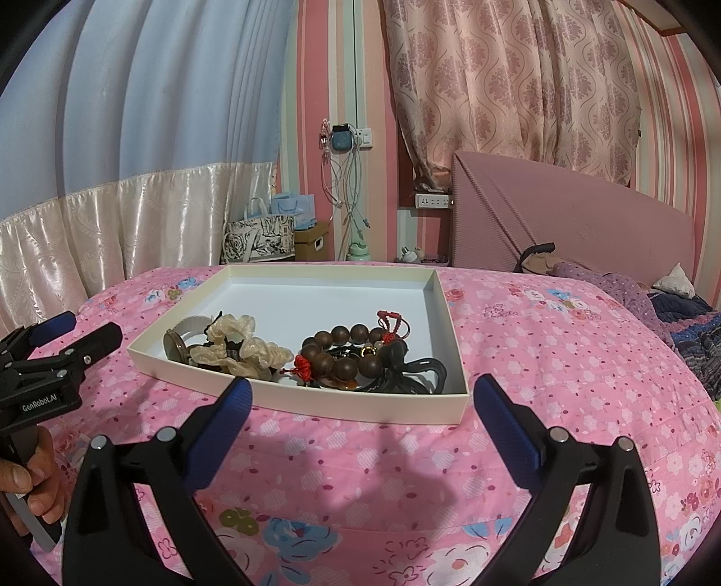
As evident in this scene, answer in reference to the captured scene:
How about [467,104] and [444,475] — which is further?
[467,104]

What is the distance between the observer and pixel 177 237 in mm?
631

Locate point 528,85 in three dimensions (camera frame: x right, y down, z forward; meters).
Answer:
(0.728, -0.917, 0.775)

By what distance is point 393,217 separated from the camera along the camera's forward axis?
1176 mm

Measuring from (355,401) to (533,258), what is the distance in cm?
108.9

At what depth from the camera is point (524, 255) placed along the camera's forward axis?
3.273 ft

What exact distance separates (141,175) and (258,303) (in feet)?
1.575

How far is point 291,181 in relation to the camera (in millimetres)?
1160

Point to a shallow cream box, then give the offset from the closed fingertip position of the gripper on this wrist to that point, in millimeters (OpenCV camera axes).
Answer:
[288,401], offset (-56, 42, 65)

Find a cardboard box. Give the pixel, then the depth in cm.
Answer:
(310, 241), 101.6 cm

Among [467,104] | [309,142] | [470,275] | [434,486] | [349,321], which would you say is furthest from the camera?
[309,142]

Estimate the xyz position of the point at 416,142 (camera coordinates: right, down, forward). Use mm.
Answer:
(221, -616, 975)

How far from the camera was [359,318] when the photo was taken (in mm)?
328

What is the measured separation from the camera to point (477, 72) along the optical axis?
0.815m

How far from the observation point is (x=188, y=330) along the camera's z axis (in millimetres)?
270

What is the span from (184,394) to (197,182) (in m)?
0.644

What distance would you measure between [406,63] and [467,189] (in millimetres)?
575

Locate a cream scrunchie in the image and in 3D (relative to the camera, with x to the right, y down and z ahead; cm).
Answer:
(243, 347), at (-8.2, 3.6, 18.1)

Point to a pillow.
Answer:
[676,280]

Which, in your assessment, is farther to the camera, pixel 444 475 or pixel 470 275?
pixel 470 275

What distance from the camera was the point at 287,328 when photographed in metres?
0.310
